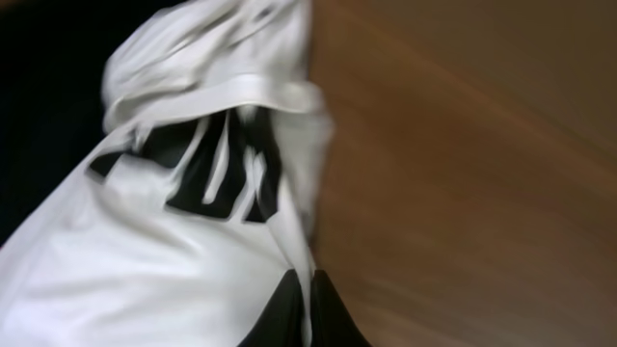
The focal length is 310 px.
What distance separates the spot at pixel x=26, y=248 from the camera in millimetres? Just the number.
172
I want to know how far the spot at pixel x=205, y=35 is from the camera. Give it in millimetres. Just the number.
231
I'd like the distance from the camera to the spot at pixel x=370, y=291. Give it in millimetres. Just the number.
228
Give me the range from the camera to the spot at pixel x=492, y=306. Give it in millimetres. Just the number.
251
